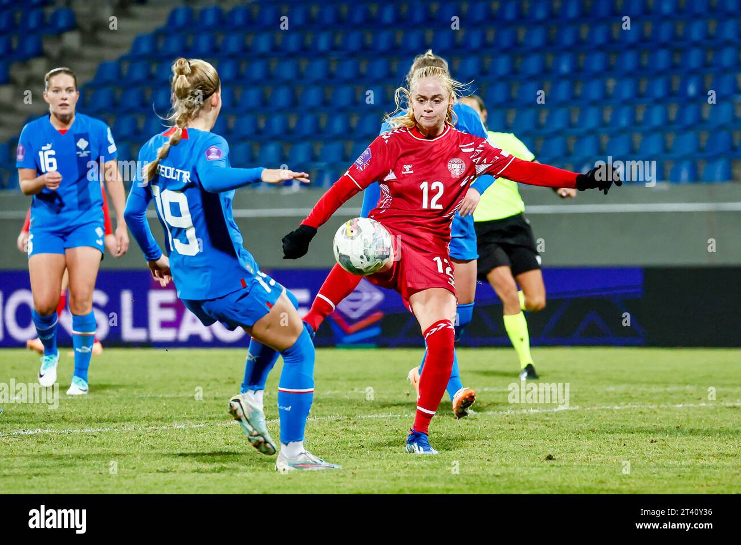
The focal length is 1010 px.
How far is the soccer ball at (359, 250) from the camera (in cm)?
456.6
